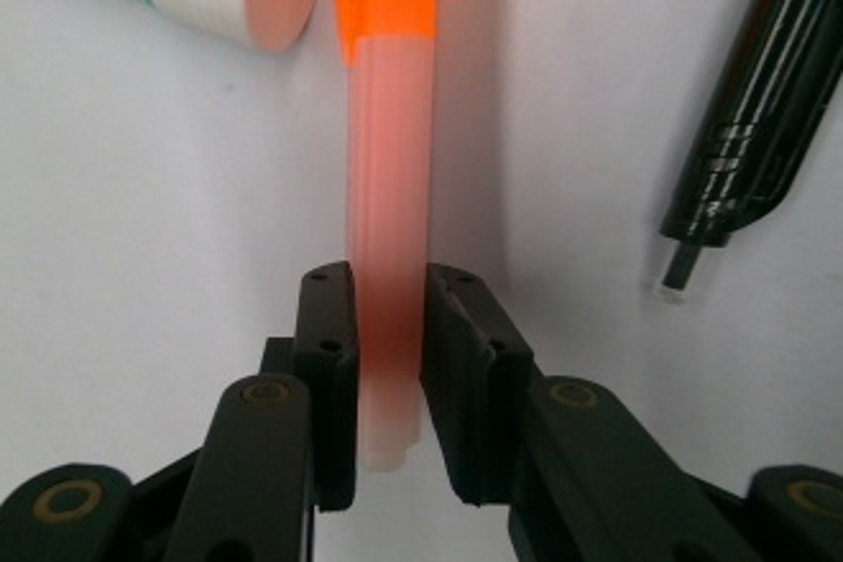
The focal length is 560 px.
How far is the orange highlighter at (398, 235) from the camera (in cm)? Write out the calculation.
Real span: about 1.3 cm
Edges: (348, 235), (427, 235)
Span in the image = 427 - 348 = 79 px
Distance = focal length * real span / span in the image = 560 * 1.3 / 79 = 9.2 cm
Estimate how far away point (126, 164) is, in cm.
15.3
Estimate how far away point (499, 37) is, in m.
0.105
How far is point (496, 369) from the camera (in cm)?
7.8
